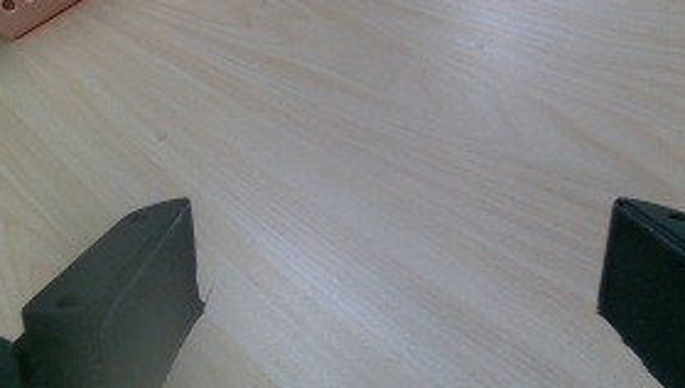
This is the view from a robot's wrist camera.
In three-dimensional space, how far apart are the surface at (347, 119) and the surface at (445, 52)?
60 millimetres
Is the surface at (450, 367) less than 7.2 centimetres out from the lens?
no
